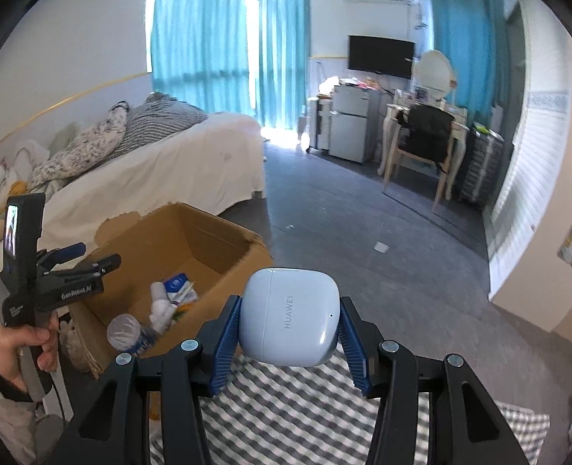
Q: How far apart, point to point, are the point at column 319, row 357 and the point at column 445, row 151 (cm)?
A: Roughly 168.0 centimetres.
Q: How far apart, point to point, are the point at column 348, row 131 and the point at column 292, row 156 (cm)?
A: Roughly 67.9 centimetres.
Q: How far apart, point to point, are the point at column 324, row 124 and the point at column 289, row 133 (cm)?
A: Roughly 93.4 centimetres.
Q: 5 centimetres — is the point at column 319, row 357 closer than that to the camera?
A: No
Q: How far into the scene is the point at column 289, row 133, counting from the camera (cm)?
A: Depth: 309.3 centimetres.
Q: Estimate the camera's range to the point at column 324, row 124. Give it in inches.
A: It's about 89.3 inches away.
